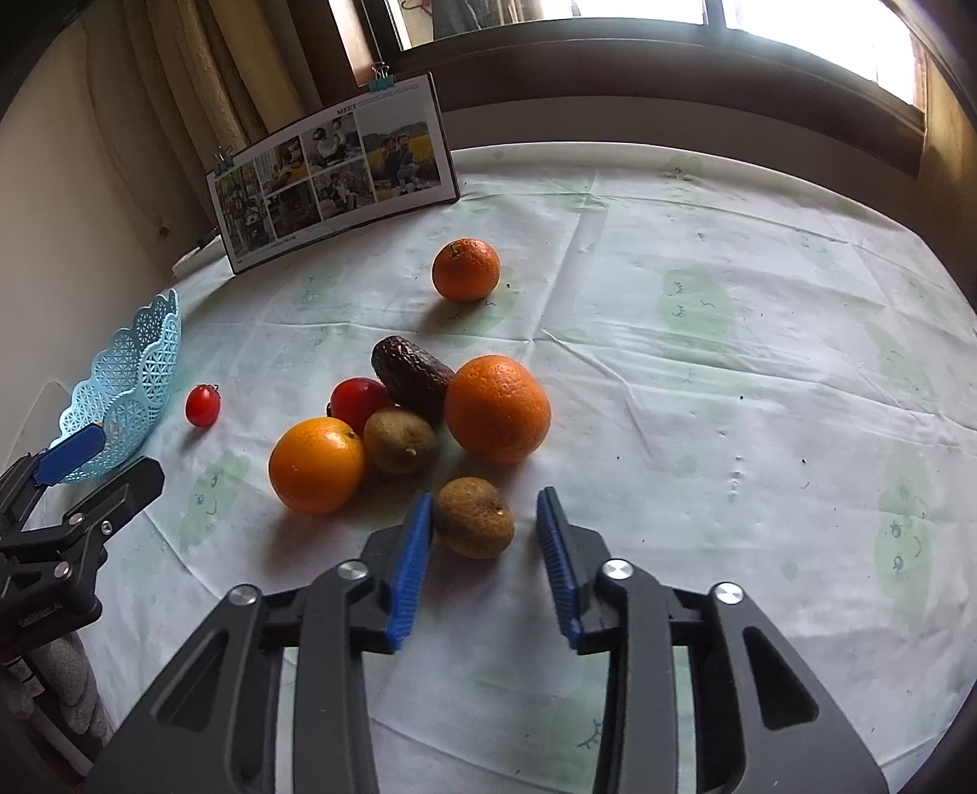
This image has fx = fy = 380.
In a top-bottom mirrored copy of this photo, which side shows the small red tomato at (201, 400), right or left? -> Left.
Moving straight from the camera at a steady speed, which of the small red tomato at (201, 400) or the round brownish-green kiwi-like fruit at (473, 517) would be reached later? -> The small red tomato.
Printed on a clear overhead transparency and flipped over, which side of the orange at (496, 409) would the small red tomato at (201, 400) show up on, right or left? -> Right.
